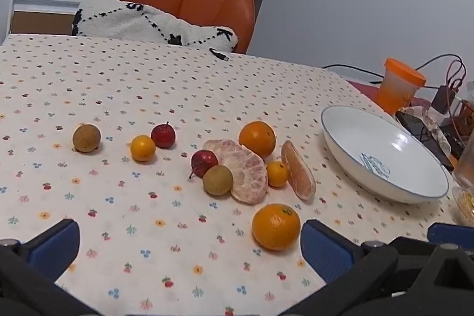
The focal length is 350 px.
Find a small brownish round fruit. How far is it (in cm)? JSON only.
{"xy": [87, 137], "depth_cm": 31.0}
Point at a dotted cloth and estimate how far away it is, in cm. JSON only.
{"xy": [162, 248], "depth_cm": 24.9}
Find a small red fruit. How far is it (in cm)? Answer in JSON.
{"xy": [162, 135], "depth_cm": 35.1}
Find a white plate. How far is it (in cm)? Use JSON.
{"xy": [376, 154], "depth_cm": 46.3}
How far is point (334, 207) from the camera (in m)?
0.34
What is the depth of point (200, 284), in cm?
22.9
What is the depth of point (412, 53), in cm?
103.8
